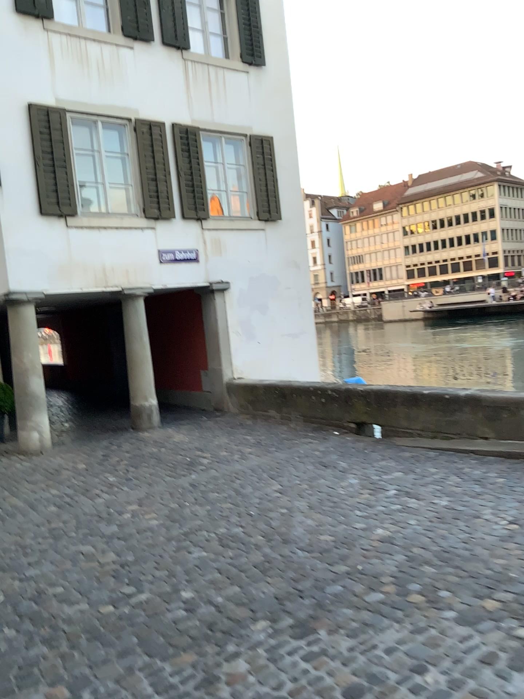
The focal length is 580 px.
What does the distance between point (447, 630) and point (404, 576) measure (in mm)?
602

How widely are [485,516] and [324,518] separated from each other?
114 cm

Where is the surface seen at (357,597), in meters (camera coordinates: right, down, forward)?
(0.51, 1.35, 3.06)

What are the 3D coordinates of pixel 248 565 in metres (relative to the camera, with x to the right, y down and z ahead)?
(-0.08, 1.38, 3.60)

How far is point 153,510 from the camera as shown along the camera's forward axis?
4.83 metres

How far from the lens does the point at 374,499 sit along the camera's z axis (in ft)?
15.3

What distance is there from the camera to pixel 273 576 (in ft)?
11.2

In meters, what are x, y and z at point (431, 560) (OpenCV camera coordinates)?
(1.02, 1.30, 3.46)

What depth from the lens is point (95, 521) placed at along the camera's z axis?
4.72 meters

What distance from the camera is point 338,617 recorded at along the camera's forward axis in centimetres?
288

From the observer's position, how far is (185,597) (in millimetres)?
3221

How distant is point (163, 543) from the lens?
4102mm

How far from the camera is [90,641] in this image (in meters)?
2.85

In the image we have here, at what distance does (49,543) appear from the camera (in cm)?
431
